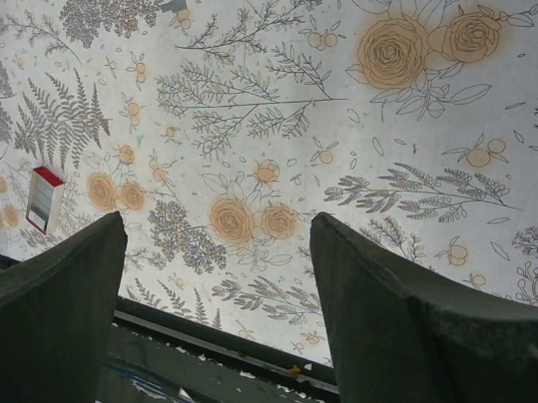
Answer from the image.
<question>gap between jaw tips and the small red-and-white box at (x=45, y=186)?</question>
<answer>approximately 36 centimetres</answer>
